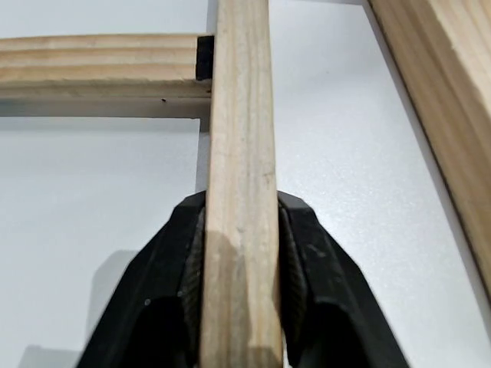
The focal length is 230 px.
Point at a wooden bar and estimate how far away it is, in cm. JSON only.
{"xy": [118, 65], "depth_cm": 10.6}
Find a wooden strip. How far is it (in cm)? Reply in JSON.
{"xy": [241, 329], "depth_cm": 6.2}
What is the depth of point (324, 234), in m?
0.064
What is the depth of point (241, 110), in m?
0.087
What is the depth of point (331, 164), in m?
0.117
